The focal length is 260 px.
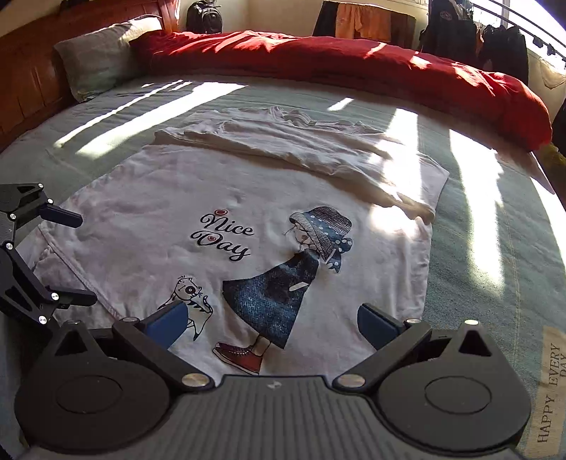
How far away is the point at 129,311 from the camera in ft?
0.67

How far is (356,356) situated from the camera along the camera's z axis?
0.18 meters

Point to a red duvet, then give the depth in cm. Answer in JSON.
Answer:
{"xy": [354, 60], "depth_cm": 61.7}

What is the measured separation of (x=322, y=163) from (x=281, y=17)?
249.2 cm

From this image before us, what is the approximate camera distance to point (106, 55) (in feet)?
2.71

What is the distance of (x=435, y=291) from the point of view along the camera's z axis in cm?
21.7

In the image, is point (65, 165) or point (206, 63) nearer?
point (65, 165)

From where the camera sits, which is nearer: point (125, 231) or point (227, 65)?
point (125, 231)

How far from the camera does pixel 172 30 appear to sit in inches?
47.32

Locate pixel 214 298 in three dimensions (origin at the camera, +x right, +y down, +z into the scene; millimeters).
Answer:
(-50, 46, 215)

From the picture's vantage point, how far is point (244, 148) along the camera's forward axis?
36.5 centimetres

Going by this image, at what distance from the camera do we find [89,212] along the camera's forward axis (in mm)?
294

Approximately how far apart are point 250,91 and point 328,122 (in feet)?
1.00

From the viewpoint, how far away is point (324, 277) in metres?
0.23

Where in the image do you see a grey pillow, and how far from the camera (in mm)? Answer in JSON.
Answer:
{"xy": [96, 60], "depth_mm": 798}

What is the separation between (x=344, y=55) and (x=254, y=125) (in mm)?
474

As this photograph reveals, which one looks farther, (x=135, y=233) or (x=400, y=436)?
(x=135, y=233)

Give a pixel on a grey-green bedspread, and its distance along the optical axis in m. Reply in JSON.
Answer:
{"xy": [495, 230], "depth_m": 0.273}

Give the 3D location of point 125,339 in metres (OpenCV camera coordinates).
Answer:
(-0.047, 0.030, 0.071)

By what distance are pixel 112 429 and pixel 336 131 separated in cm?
46.8
